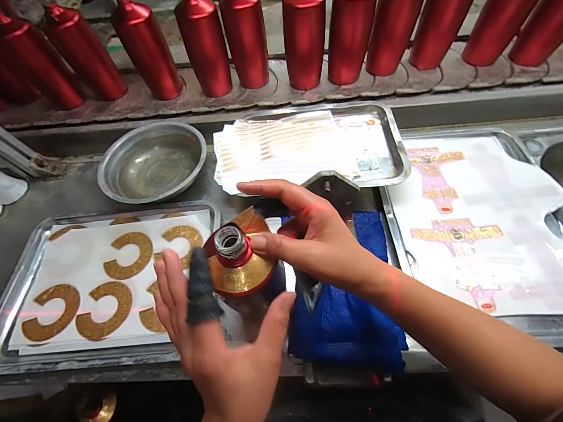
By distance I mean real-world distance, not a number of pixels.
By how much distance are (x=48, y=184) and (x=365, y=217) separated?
0.661m

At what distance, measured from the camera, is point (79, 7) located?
97.9cm

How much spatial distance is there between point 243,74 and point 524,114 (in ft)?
2.211

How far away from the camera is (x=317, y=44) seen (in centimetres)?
54.0

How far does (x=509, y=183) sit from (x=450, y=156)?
104 millimetres

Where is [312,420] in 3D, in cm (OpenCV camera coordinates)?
(4.1, 28.0, 34.5)

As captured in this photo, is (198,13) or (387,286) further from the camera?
(198,13)

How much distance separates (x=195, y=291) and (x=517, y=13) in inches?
31.67

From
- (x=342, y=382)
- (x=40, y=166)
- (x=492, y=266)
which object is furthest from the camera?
(x=40, y=166)

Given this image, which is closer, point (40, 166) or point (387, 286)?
point (387, 286)

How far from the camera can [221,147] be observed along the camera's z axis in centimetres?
47.7

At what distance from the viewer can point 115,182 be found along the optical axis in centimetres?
50.1

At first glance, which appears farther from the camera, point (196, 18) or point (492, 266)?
point (196, 18)

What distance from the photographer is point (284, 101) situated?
591 mm

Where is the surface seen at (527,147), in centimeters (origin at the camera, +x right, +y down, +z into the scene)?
(48.1, -12.4, 50.4)

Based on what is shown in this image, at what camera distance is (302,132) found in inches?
19.92

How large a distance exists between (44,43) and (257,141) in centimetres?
53.5

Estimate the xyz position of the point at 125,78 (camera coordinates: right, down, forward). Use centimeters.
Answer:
(-41.6, -35.3, 68.9)

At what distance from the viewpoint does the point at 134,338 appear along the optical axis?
0.378 m

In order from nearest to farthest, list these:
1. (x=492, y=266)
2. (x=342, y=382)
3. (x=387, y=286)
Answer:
(x=387, y=286) < (x=342, y=382) < (x=492, y=266)

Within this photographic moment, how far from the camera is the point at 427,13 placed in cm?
54.7

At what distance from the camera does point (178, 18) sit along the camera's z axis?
19.30 inches

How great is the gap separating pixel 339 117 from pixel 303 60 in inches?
6.35
